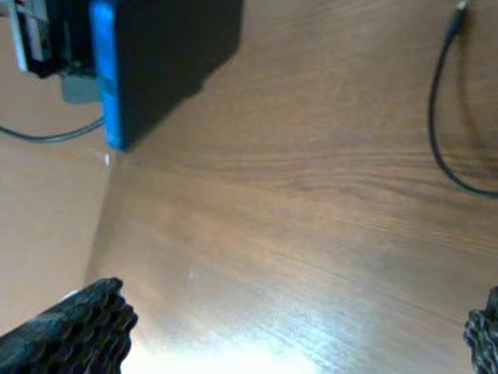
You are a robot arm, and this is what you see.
(1) In the photo, does the phone at pixel (166, 12) appear to the left of the hand?
Solution: yep
(2) As seen by the hand camera, should the hand move up or down to line up on the phone at pixel (166, 12)?
Solution: up
(3) Give me the range from the camera to the phone at pixel (166, 12). Report lengths in inches.
Solution: 8.1
